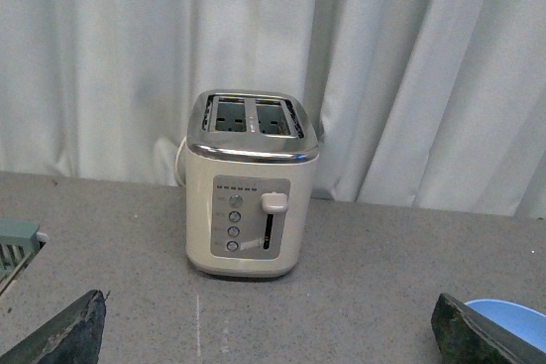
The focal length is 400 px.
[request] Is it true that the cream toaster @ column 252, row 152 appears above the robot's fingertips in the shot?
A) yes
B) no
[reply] A
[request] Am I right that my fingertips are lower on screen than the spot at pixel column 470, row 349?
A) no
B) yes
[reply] A
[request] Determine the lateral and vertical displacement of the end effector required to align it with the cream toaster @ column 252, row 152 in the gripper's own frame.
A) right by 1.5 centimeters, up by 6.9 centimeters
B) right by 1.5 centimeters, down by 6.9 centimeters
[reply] B
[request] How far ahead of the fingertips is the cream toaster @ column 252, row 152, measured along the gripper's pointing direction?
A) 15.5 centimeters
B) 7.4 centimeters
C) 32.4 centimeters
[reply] C
